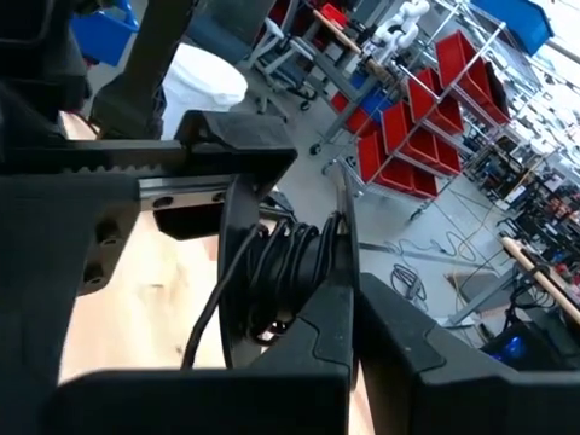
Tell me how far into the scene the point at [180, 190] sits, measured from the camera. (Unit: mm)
It's about 122 mm away.
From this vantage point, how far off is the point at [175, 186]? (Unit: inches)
About 4.8 in from the camera.
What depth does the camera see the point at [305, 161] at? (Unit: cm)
Somewhere near 342.7 cm.
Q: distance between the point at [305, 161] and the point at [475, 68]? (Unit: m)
approx 1.541 m
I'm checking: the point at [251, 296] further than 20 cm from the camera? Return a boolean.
False
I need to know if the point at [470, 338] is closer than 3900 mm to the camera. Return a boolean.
True
